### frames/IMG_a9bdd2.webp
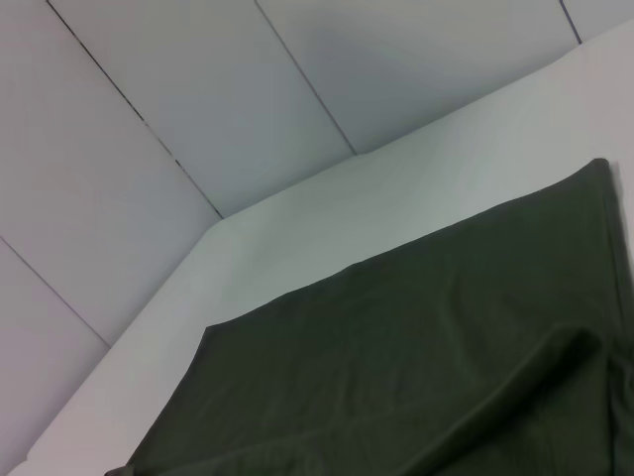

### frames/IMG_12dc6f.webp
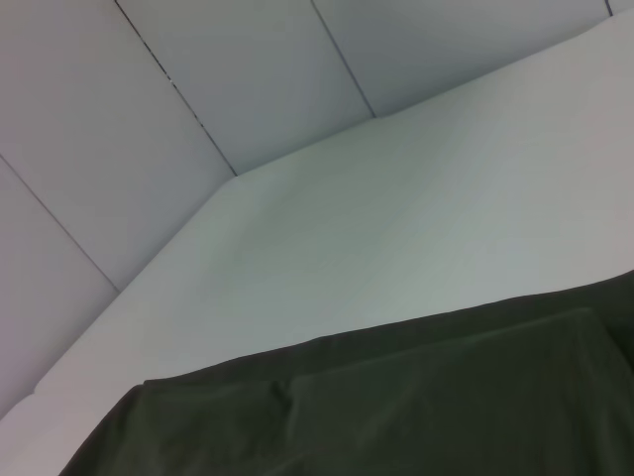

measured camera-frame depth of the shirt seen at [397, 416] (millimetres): 408
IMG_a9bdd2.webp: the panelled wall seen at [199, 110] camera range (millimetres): 1120
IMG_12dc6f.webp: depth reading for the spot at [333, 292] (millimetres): 610
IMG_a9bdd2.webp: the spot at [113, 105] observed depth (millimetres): 1147
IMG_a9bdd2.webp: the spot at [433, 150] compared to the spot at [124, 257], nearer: spot at [433, 150]
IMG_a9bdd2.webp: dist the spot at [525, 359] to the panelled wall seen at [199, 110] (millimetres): 887
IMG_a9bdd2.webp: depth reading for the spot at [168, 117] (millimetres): 1156
